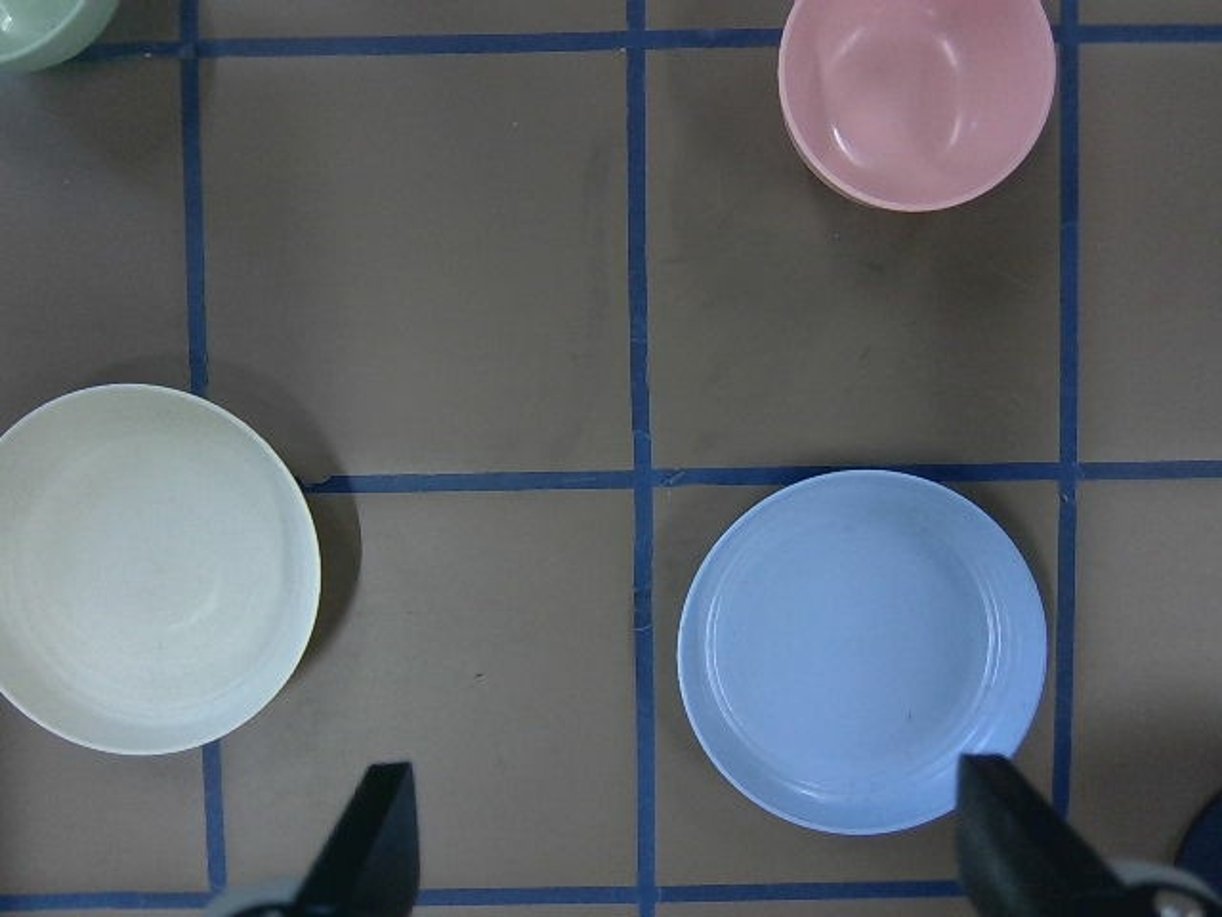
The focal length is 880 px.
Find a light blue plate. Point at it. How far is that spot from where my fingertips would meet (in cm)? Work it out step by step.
Where the fingertips would meet: at (682, 784), depth ≈ 16.0 cm
Light blue plate: at (863, 648), depth ≈ 49.8 cm
Ahead = object depth - fingertip depth = 49.8 - 16.0 = 33.8 cm
Right of the fingertips ≈ 12.5 cm
Down from the fingertips ≈ 5.0 cm
Distance = √(ahead² + right² + down²) = √(33.8² + 12.5² + 5.0²) = 36.4 cm
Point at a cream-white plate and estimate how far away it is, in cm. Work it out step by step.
Location: (153, 566)
Edges: (160, 386), (160, 753)
Size in the image = 753 - 386 = 367 px
Physical size ≈ 20.0 cm
Distance = focal length · physical size / size in the image = 880 · 20.0 / 367 = 48.0 cm
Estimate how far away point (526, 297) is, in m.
0.491
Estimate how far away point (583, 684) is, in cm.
50.2
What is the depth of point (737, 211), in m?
0.489
